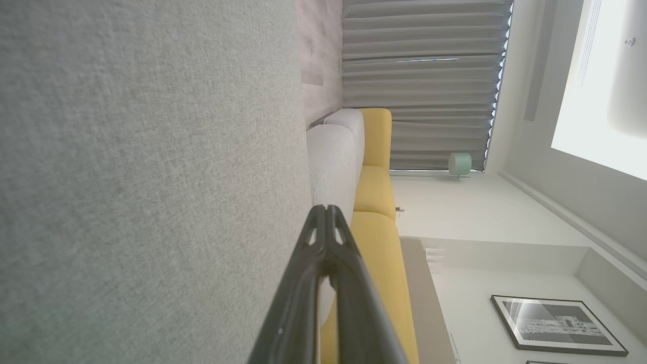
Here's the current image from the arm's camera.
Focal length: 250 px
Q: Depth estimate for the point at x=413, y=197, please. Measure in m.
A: Approximately 2.723 m.
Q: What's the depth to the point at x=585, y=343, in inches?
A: Approximately 51.9 in.
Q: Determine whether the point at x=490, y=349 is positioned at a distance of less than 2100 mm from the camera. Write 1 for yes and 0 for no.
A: 1
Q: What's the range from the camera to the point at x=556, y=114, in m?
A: Approximately 2.473 m.
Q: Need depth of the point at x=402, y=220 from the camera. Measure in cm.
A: Approximately 227.0 cm.
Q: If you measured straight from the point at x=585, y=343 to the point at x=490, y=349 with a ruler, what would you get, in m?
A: Approximately 0.567 m.
